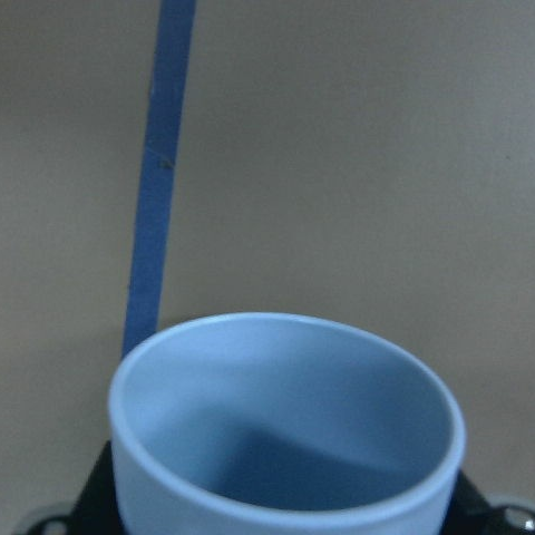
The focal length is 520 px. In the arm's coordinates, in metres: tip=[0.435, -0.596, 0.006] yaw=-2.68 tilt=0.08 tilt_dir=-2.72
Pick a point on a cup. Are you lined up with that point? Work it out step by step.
Cup: at (314, 424)
Going straight down, the gripper lands at: (265, 455)
Gap right in the image ≈ 0.014 m
Gap up in the image ≈ 0.011 m
Image right, in the arm's axes = (cos(yaw), sin(yaw)) = (cos(-2.68), sin(-2.68)) = (-0.895, -0.445)
Image up, in the arm's axes = (-sin(yaw), cos(yaw)) = (0.445, -0.895)
Move = gap right × image right + gap up × image up = 0.014 × (-0.895, -0.445) + 0.011 × (0.445, -0.895) = (-0.008, -0.016) m
Target = tip + move = (0.435, -0.596) + (-0.008, -0.016) = (0.427, -0.612) m
Distance to move = √((-0.008)² + (-0.016)²) = 0.018 m
Lined up (within 0.02 m)? 0.018 < 0.02, so yes
